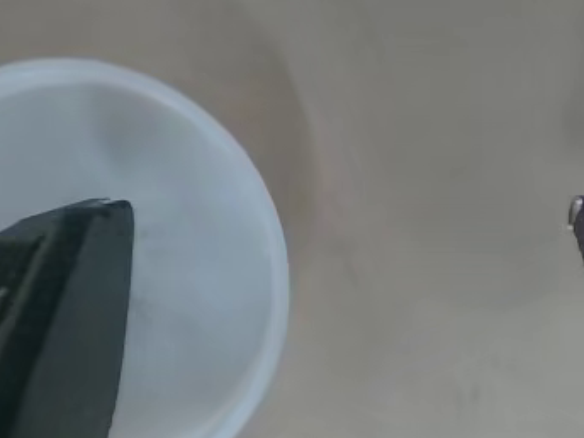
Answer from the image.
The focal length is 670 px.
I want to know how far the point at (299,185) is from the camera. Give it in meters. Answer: Estimated at 0.109 meters.
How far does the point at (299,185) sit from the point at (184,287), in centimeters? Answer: That's roughly 2.5 centimeters.
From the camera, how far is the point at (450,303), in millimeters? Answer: Somewhere near 112 millimeters.
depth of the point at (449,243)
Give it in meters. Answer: I'd estimate 0.111 meters.
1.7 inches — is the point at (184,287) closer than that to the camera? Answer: no
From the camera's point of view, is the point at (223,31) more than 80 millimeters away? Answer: yes
